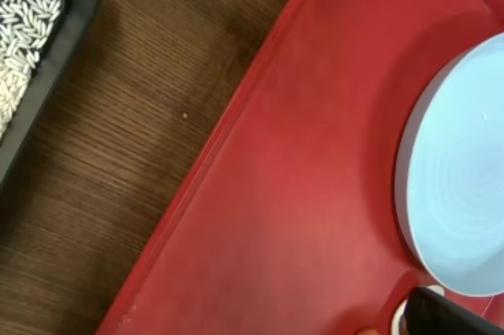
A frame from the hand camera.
Q1. Along the gripper's pointing direction, how far is the fingertip plane from the red tray located at (277, 267)?
A1. 142 millimetres

Q2. From the wrist camera view, how far is the light blue bowl located at (499, 144) from the fingertips?
A2. 320 millimetres

Q3. Does aligning the hand with the red tray located at (277, 267) involve moving right?
A3. yes

